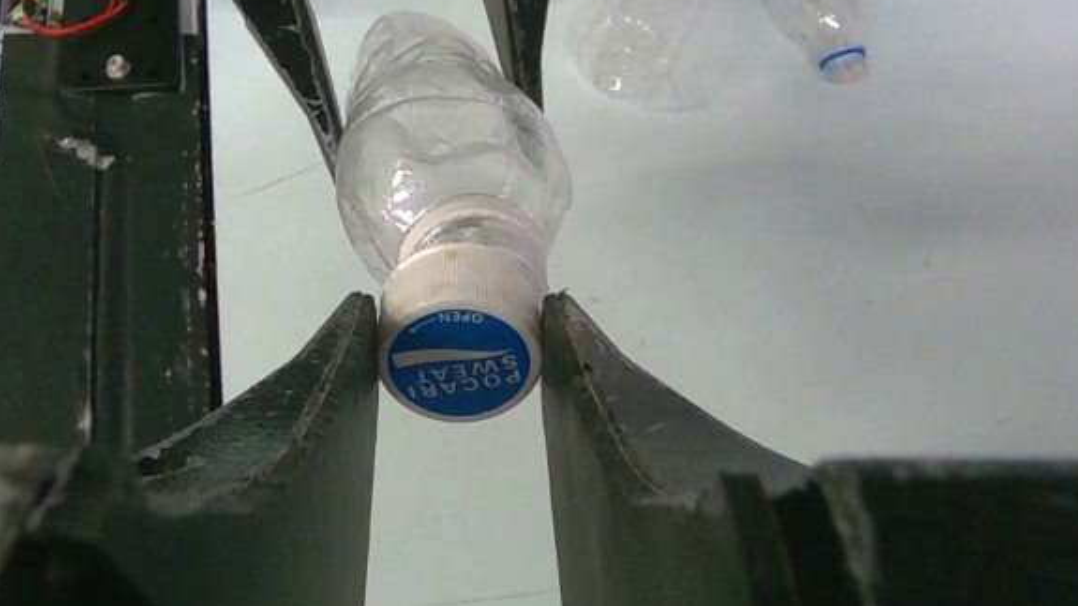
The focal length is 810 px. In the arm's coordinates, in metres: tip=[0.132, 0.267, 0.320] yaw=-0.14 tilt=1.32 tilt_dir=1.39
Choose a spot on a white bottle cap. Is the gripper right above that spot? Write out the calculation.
White bottle cap: pixel (465, 289)
Going straight down, the gripper lands at: (460, 308)
Error right in the image: about -0.001 m
Error up in the image: about -0.002 m
Image right, in the arm's axes = (cos(yaw), sin(yaw)) = (cos(-0.14), sin(-0.14)) = (0.990, -0.140)
Image up, in the arm's axes = (-sin(yaw), cos(yaw)) = (0.140, 0.990)
Move = error right * image right + error up * image up = -0.001 * (0.990, -0.140) + (-0.002) * (0.140, 0.990) = (-0.001, -0.002) m
Target = tip + move = (0.132, 0.267) + (-0.001, -0.002) = (0.131, 0.265) m
Length of the move = sqrt((-0.001)^2 + (-0.002)^2) = 0.002 m
Lined up (within 0.02 m)? 0.002 < 0.02, so yes
